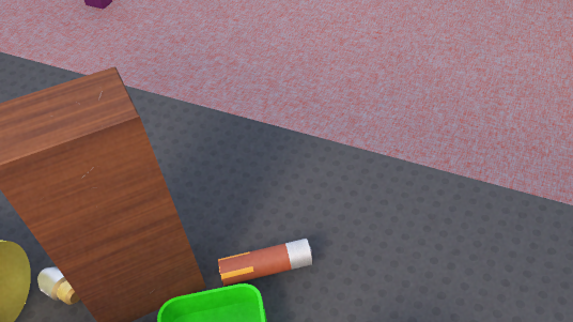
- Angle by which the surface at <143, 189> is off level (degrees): 90
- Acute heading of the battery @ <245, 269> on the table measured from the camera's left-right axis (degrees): 12
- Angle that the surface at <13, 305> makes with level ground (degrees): 90
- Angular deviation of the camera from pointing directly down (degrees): 44
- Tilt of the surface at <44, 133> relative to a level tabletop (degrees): 0
